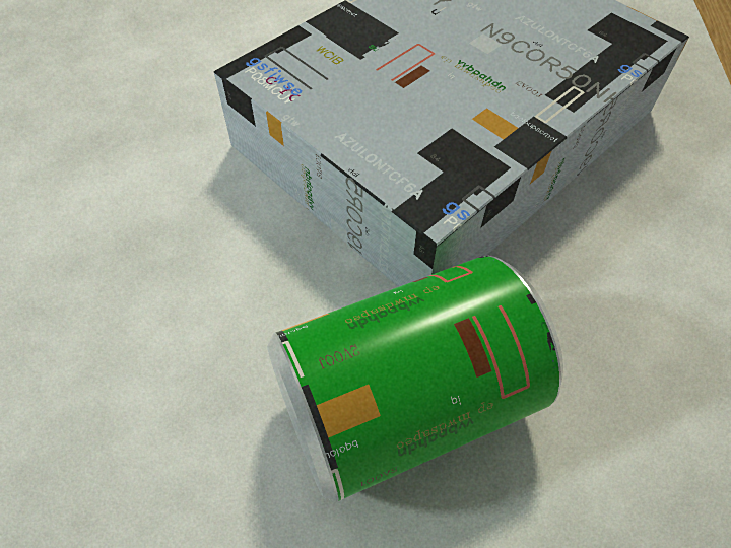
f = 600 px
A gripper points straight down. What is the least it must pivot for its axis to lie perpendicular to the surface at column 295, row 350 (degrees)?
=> 20
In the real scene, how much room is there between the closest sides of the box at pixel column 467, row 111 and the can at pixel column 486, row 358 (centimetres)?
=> 0.7
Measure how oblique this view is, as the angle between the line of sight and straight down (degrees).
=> 34
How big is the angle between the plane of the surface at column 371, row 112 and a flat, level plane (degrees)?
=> 0
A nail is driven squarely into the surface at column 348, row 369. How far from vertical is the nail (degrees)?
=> 5
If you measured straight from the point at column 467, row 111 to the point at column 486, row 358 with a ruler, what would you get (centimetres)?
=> 15.4
